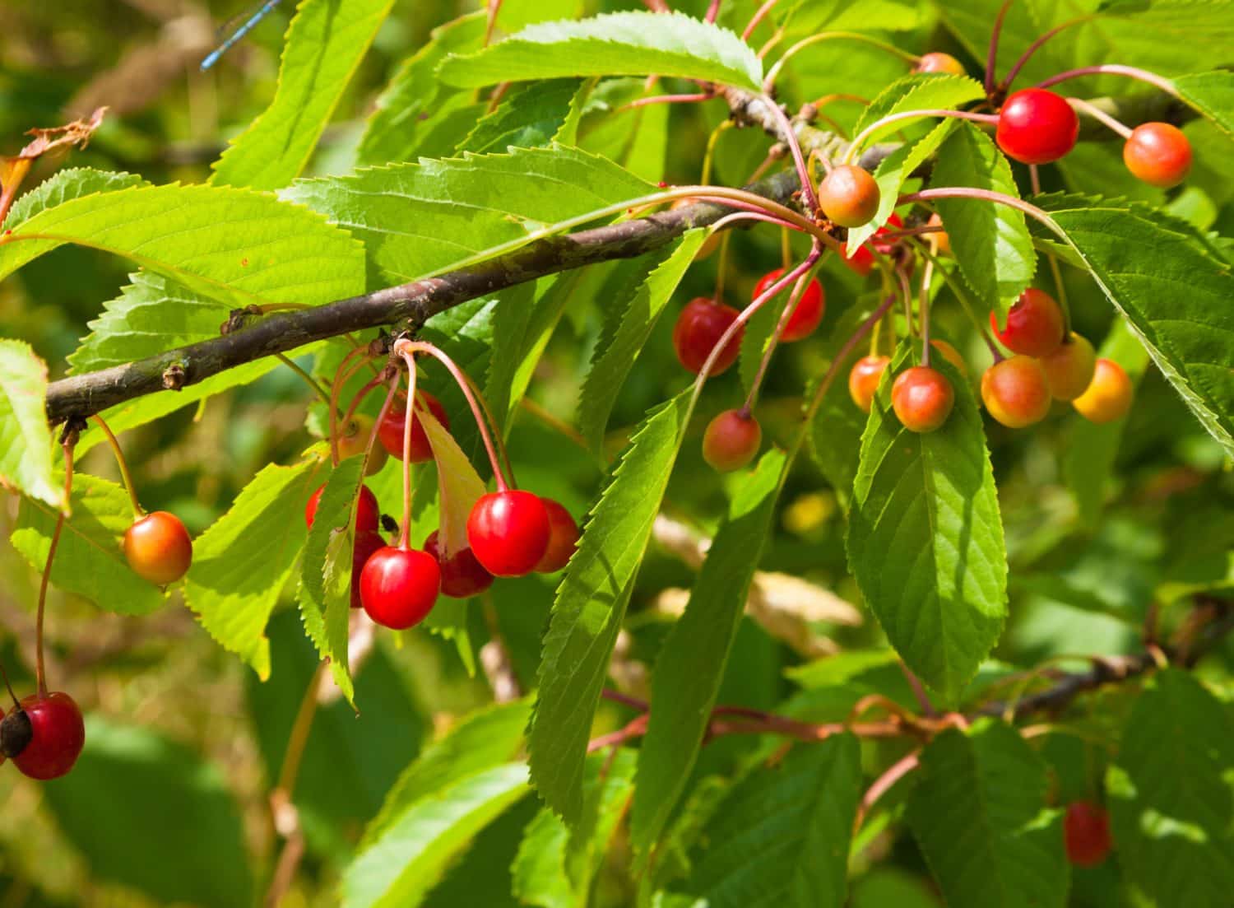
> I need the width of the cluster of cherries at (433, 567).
~3.6 centimeters.
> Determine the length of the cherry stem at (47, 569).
~3.8 centimeters.
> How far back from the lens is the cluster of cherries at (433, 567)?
~24.5 centimeters.
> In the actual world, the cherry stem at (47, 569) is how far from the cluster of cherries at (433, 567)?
~6.0 centimeters.
